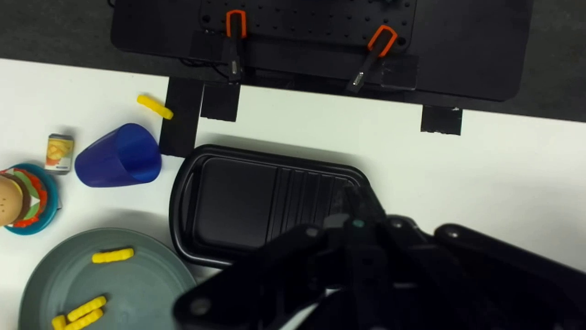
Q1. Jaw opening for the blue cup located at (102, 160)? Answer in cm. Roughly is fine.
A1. I'd estimate 7 cm.

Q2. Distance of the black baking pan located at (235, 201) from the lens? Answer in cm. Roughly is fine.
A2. Roughly 44 cm from the viewpoint.

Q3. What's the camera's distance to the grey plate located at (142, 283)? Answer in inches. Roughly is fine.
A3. Close to 18 in.

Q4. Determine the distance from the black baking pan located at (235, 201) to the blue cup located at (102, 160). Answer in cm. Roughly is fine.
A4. ~17 cm

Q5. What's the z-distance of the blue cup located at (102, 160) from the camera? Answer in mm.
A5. Estimated at 401 mm.

